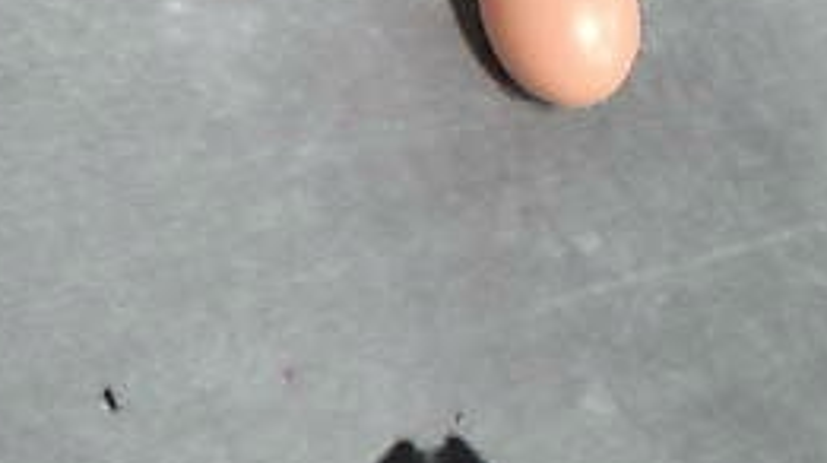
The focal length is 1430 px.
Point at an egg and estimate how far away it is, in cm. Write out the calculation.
Position in the image: (559, 4)
Endpoints: (480, 7), (641, 7)
Size in pixels = 641 - 480 = 161 px
Real size ~ 4.6 cm
Depth = focal length * real size / size in pixels = 1430 * 4.6 / 161 = 40.9 cm
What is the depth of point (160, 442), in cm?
31.0
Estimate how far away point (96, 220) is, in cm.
32.6
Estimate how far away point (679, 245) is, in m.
0.417
